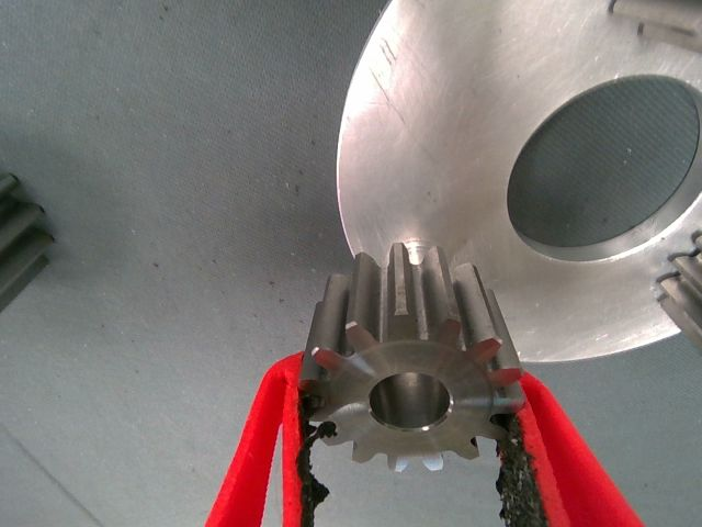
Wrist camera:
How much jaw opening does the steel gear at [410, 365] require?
~1.5 inches
